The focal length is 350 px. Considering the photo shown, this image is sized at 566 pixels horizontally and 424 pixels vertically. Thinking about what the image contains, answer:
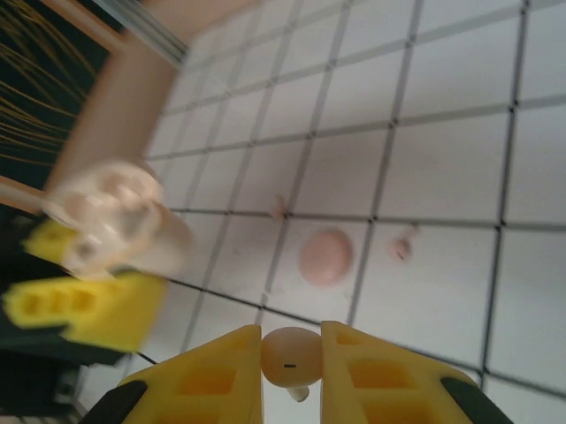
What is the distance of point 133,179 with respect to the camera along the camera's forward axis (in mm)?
140

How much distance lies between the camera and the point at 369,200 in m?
0.322

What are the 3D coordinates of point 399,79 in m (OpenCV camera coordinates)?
(0.119, -0.138, 0.353)

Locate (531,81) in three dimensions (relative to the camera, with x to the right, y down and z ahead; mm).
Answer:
(195, -105, 270)

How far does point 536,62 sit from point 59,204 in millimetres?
342

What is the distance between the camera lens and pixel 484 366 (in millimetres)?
221

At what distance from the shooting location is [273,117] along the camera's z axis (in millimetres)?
461

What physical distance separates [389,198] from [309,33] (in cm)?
30.1

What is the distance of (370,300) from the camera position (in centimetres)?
28.5

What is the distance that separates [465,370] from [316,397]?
11.8 centimetres

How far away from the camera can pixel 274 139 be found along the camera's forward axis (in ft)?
1.450

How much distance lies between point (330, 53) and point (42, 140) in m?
0.525

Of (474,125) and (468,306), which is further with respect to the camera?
(474,125)

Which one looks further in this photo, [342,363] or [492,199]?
[492,199]

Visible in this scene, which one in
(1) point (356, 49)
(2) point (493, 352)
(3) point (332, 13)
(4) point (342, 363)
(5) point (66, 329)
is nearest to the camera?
(4) point (342, 363)

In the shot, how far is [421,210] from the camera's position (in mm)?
287

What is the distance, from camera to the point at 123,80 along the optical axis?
71.7 cm
